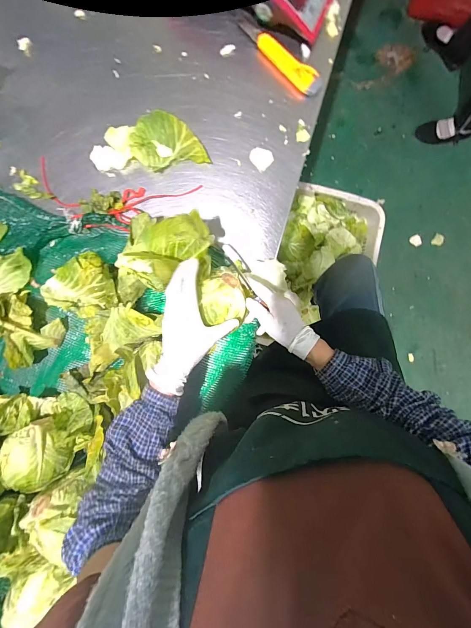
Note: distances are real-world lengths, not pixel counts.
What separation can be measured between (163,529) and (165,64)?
71.9cm

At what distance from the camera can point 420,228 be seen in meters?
1.373

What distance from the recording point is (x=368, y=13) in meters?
1.339

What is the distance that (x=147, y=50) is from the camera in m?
0.554

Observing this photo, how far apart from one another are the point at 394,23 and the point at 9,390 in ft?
6.537

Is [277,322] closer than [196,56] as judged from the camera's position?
Yes

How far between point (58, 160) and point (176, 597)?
2.220 ft

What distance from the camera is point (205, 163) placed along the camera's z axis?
56.1 centimetres

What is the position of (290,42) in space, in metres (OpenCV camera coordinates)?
(0.102, -0.504, 0.549)

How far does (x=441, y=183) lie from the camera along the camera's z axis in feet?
4.478

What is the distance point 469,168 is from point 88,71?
1.542 metres

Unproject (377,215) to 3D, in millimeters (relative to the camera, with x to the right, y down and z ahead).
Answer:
(514, -357, 1070)

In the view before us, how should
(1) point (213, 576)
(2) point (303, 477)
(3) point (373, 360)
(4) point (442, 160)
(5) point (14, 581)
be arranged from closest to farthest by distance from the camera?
(1) point (213, 576), (2) point (303, 477), (3) point (373, 360), (5) point (14, 581), (4) point (442, 160)

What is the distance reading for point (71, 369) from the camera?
588 mm

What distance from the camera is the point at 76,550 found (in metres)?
0.341

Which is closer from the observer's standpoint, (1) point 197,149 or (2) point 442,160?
(1) point 197,149

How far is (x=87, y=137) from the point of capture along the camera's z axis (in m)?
0.561

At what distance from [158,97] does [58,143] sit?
8.23 inches

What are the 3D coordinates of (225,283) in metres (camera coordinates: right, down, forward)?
(-0.016, -0.048, 0.468)

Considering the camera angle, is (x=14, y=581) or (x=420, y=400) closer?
(x=420, y=400)

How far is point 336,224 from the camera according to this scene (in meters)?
1.182

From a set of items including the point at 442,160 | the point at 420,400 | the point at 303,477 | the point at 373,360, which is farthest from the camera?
the point at 442,160

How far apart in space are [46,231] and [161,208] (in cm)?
21.1
